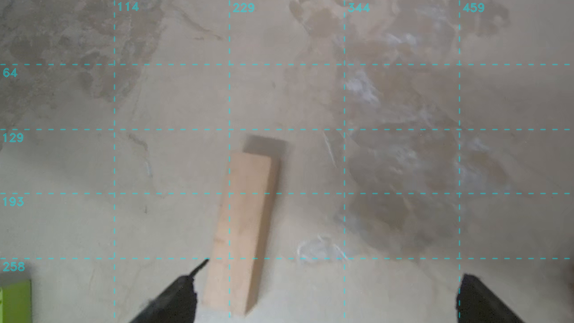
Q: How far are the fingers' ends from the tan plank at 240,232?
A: Around 77 mm, I'd say.
